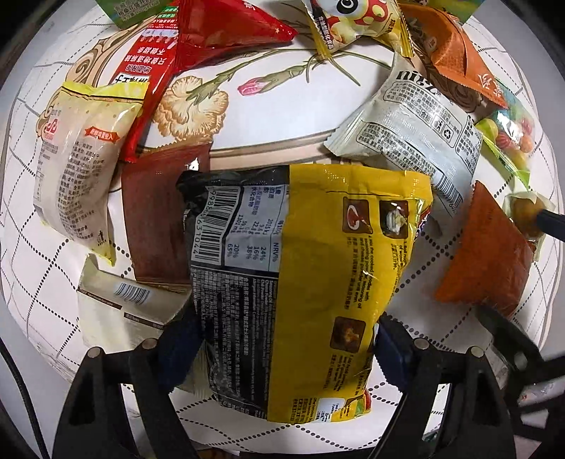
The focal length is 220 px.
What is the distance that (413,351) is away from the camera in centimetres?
6.1

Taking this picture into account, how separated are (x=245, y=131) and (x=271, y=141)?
0.02 metres

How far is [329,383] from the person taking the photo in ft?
0.28

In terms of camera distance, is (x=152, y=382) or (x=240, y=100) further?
(x=240, y=100)

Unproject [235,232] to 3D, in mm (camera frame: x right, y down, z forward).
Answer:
(-21, -2, 94)

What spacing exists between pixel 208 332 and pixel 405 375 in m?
0.09

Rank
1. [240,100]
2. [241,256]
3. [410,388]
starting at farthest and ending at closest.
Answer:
[240,100] → [241,256] → [410,388]

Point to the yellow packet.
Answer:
[317, 247]

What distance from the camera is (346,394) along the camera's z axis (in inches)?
3.37

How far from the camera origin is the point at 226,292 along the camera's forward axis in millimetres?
94

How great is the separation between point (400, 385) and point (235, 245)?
87 millimetres

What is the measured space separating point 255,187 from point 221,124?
78 mm

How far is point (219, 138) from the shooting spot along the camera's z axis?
5.54 inches

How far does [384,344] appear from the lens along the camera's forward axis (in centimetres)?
7.5

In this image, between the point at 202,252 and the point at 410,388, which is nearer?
the point at 410,388

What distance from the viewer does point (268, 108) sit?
0.14 m

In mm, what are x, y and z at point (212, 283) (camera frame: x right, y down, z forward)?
(-33, 21, 94)

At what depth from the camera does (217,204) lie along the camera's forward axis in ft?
0.32
